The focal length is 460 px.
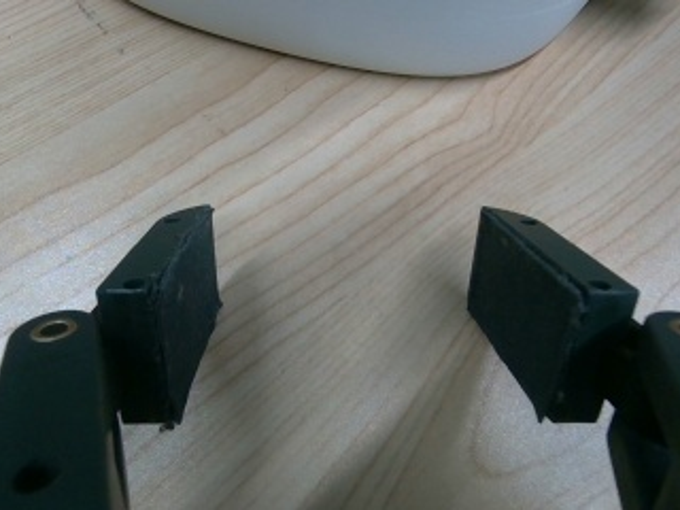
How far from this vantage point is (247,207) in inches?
4.59

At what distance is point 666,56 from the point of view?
0.150 m

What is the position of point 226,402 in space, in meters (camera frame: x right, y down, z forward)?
(-0.024, 0.031, 0.096)

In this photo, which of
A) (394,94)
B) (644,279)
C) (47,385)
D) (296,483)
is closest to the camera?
(47,385)

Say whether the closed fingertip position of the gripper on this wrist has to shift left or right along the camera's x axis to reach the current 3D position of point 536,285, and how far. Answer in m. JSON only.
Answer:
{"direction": "right", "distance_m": 0.027}

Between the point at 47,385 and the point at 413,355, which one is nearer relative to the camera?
the point at 47,385

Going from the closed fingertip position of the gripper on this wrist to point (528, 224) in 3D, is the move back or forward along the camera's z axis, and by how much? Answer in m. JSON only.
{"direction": "back", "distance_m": 0.026}

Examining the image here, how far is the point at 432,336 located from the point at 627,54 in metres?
0.117

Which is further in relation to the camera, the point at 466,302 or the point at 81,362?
the point at 466,302

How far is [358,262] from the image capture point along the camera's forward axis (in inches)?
4.41

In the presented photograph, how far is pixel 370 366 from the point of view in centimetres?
10.1

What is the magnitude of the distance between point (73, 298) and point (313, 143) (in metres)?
0.072

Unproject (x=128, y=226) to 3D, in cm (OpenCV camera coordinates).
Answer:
(-5.3, -0.7, 11.2)

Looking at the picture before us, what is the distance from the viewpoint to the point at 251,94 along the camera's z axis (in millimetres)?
133

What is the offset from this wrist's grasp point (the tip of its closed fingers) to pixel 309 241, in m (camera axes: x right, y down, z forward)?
(-0.011, -0.005, 0.002)

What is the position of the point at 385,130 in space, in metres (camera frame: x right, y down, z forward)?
(0.013, -0.035, 0.130)

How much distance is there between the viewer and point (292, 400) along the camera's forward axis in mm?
97

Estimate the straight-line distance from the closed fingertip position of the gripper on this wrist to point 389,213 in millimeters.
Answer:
17

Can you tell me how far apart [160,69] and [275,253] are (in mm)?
71

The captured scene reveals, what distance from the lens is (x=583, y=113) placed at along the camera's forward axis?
0.452 ft

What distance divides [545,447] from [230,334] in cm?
7.0

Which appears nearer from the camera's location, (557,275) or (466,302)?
(557,275)

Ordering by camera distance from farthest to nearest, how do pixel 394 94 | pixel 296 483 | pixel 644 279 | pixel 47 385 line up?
pixel 394 94 → pixel 644 279 → pixel 296 483 → pixel 47 385

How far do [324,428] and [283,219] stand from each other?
0.050 meters

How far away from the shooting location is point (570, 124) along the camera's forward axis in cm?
13.6

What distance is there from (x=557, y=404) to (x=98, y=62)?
148 millimetres

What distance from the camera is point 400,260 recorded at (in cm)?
11.3
